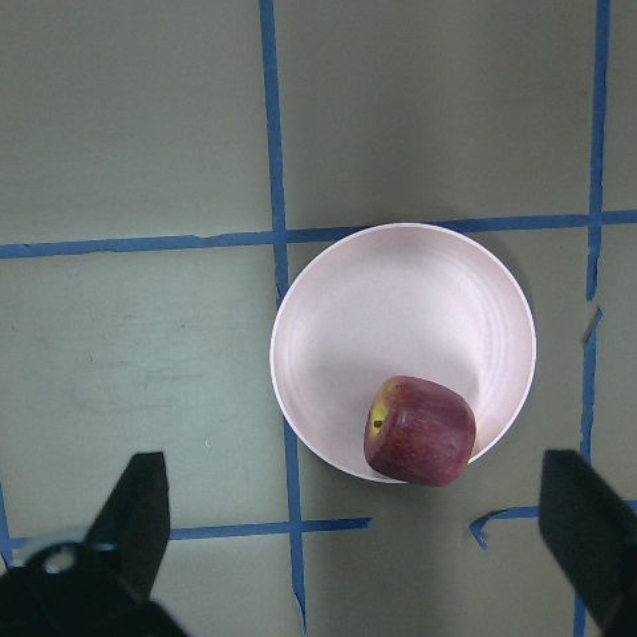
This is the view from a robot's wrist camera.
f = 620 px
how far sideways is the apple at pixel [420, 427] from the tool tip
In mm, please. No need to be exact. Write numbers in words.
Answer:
Right by fifty-seven millimetres
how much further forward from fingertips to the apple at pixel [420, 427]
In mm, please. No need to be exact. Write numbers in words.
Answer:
Two hundred forty-three millimetres
